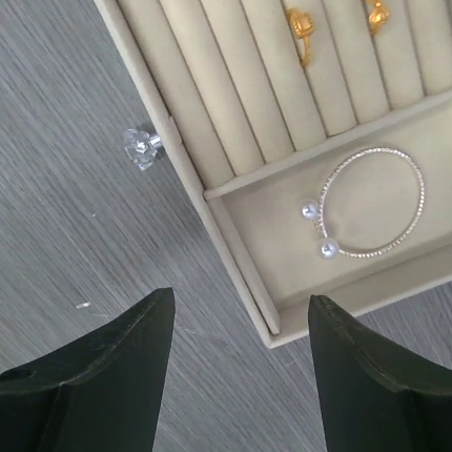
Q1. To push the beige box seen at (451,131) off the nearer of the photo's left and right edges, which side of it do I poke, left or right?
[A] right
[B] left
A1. B

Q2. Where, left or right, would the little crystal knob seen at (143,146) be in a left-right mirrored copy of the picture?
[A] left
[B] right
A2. B

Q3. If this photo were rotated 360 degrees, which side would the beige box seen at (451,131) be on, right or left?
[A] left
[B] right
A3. B

